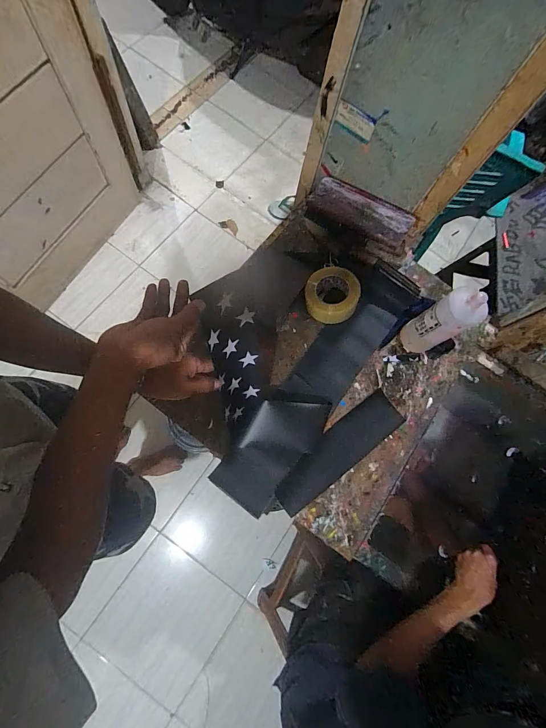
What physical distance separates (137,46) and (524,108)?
93.58 inches

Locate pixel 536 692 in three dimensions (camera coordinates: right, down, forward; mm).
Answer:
(547, 684, 676)

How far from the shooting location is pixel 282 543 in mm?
1242

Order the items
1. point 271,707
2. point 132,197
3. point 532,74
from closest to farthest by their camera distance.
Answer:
point 532,74, point 271,707, point 132,197

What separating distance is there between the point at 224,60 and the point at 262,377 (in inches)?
89.11

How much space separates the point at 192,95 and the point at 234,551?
90.60 inches

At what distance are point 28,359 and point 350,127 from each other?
763mm

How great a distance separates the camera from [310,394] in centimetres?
76.3

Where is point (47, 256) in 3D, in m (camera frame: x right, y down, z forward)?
(-0.875, -0.419, 1.261)

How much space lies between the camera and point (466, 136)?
596 millimetres

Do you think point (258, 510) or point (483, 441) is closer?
point (258, 510)

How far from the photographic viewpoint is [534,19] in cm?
45.1

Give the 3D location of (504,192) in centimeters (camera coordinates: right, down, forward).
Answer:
(63.6, -47.3, 89.4)

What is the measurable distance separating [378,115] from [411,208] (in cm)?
20.7

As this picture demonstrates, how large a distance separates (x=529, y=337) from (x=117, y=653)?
167.5 centimetres

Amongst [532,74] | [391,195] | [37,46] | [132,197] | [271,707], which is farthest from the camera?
[132,197]

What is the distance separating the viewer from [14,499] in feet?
0.803

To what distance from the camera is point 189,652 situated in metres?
1.158

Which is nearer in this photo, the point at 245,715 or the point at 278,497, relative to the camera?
the point at 278,497

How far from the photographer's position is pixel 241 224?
1625 mm

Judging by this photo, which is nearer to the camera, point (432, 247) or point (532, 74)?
point (532, 74)

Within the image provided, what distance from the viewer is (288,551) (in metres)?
1.235

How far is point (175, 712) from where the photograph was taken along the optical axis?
1.100 m
